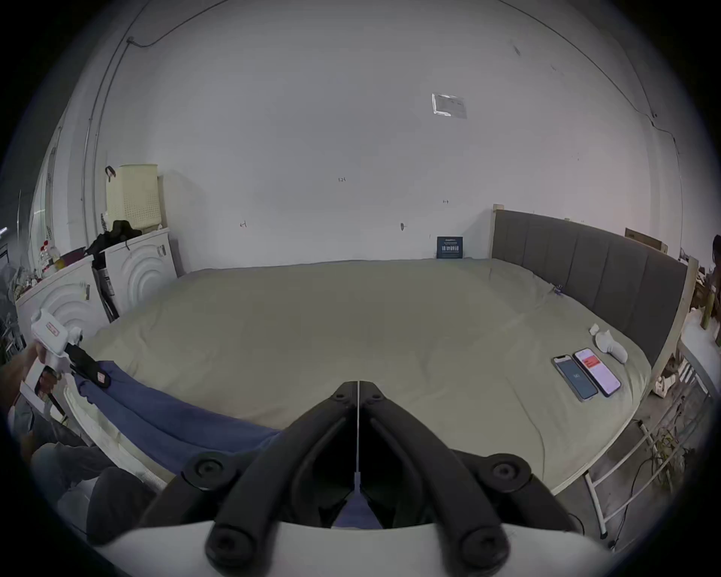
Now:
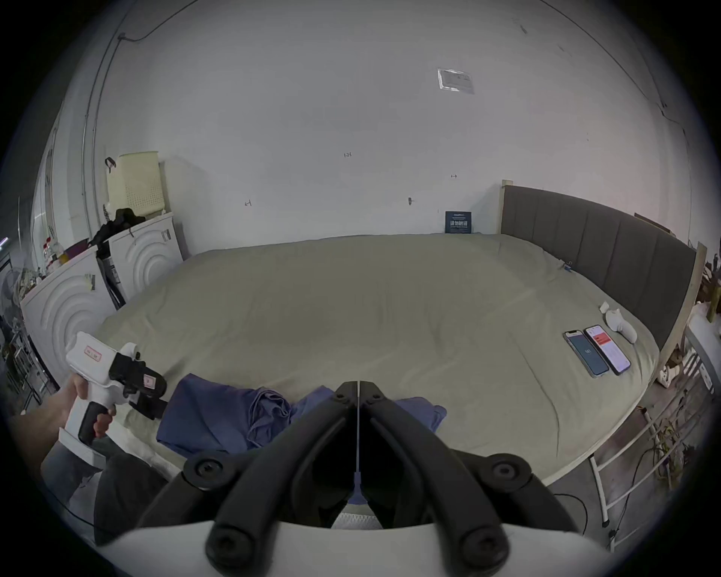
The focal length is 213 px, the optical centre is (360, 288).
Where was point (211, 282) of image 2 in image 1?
[204, 302]
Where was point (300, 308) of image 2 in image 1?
[291, 334]
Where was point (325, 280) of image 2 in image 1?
[316, 305]
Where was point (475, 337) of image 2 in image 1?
[463, 365]
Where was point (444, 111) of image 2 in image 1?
[437, 137]
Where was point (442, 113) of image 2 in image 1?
[436, 139]
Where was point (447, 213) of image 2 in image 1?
[439, 238]
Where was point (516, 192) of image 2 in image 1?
[507, 217]
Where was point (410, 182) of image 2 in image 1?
[403, 208]
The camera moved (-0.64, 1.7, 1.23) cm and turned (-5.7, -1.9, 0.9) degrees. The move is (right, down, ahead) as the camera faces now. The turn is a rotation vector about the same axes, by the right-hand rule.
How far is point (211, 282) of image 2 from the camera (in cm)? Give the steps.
In image 1: (204, 302)
Lens distortion: too large to triangulate
Depth ~ 72.5 cm
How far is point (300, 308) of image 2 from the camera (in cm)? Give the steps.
In image 1: (291, 334)
Lens distortion: small
Corrected for the turn = (291, 334) rotated by (5.7, 1.9, -0.9) degrees = (300, 313)
Disparity in y = 313 - 308 = 5 px, too small to triangulate
Depth ~ 52.1 cm
